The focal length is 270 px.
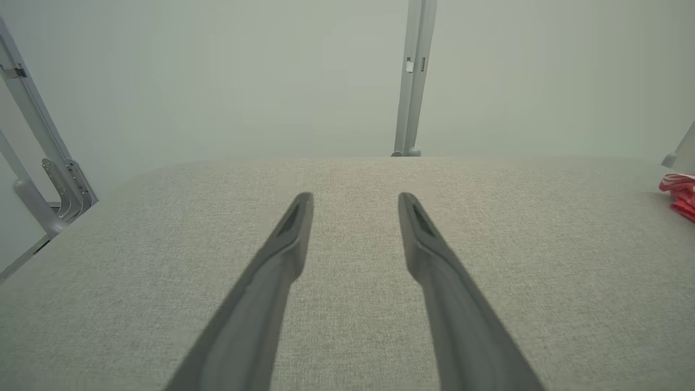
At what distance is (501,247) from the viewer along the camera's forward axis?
28.3 centimetres

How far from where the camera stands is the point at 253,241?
0.289 metres

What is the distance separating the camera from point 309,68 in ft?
2.221

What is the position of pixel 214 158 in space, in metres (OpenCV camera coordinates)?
(-0.398, -0.085, 0.792)

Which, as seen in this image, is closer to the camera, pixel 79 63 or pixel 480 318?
pixel 480 318

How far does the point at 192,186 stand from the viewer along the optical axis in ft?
1.301

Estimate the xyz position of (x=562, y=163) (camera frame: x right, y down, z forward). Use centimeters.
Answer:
(39.8, -4.3, 47.9)

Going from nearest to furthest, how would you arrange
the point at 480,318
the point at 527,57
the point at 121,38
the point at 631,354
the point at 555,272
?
the point at 480,318 < the point at 631,354 < the point at 555,272 < the point at 121,38 < the point at 527,57

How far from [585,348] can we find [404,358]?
0.146m

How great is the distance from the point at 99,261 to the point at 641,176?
80.9 centimetres

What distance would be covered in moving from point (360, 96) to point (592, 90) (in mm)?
688

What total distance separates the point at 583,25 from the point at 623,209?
1.956 ft

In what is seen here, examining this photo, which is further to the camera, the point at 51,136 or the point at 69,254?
the point at 51,136

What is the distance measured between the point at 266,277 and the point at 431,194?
0.327 m

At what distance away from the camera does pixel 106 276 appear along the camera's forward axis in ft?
0.829

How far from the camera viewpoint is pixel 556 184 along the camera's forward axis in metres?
0.398

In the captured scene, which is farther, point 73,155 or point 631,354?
point 73,155

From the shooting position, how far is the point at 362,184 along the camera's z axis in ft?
1.275

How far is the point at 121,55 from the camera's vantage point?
63.1 centimetres

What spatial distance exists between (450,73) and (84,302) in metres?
0.820

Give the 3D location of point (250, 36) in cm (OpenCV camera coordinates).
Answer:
(-23.5, -36.4, 63.1)

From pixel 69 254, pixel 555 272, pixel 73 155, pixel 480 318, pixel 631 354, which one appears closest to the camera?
pixel 480 318

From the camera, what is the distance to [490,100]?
2.471ft
